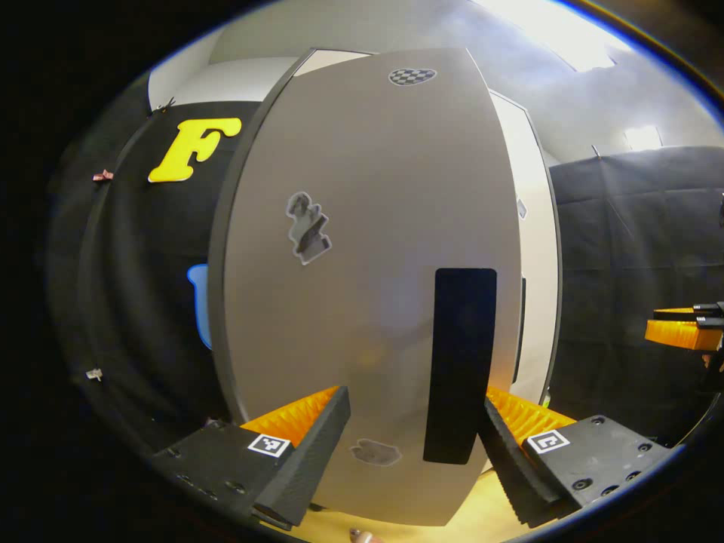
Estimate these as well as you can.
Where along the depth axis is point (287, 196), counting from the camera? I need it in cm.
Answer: Roughly 19.4 centimetres
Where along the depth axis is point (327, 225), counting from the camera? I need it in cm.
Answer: Roughly 18.8 centimetres
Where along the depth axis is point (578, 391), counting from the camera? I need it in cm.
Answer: Roughly 72.7 centimetres
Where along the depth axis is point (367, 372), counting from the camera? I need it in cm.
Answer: Roughly 17.5 centimetres
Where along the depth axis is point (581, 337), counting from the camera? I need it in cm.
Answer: Roughly 81.3 centimetres
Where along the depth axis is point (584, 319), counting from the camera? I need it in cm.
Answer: Roughly 81.4 centimetres
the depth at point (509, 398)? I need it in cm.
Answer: Roughly 9.7 centimetres
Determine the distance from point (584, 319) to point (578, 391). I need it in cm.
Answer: Roughly 47.0 centimetres
